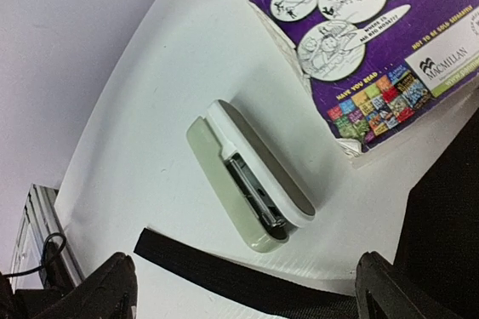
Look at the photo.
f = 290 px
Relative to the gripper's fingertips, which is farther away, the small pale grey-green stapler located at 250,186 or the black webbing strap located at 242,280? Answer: black webbing strap
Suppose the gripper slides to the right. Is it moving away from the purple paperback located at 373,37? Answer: Nope
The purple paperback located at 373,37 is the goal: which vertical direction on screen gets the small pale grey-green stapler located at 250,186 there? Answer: up
